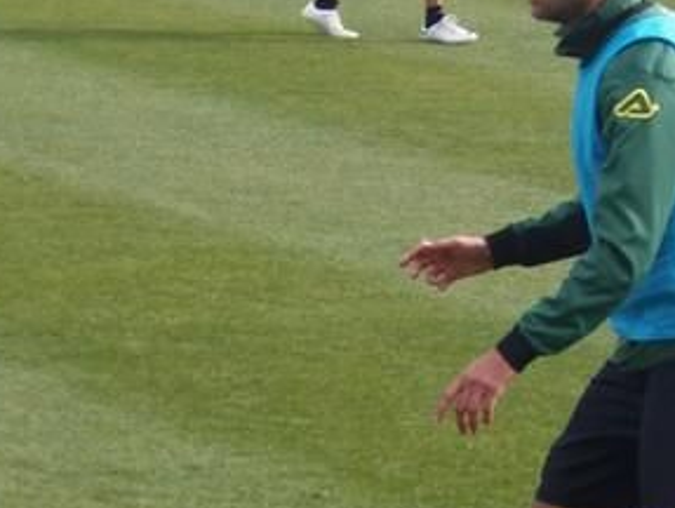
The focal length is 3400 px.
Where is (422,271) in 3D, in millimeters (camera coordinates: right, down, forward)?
(187, 39, 7521)

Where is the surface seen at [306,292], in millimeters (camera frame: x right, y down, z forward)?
(-110, 140, 12269)

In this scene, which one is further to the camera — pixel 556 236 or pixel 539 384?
pixel 539 384

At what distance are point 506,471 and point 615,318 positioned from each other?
3.09 m

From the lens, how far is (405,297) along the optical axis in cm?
1225

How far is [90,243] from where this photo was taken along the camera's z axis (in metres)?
13.1

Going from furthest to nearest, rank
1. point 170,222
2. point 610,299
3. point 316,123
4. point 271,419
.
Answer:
1. point 316,123
2. point 170,222
3. point 271,419
4. point 610,299

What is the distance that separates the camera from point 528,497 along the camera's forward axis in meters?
9.71

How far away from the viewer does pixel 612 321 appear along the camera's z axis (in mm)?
7002

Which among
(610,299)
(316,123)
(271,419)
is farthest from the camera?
(316,123)

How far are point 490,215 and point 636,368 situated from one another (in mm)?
6741

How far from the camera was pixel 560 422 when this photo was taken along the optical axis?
35.0ft

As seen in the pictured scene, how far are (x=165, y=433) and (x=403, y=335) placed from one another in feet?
5.12

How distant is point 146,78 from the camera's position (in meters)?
17.1

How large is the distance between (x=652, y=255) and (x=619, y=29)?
0.50 meters

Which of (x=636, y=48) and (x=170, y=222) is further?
(x=170, y=222)

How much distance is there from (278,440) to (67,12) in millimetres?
9484

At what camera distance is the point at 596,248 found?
264 inches

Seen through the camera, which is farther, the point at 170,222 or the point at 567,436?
the point at 170,222

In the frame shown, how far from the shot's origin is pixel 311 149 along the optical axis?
15210 mm

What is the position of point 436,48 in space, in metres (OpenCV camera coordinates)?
(0.54, -1.12, 18.50)

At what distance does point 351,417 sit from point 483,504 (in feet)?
3.14

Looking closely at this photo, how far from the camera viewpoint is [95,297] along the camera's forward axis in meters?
12.1
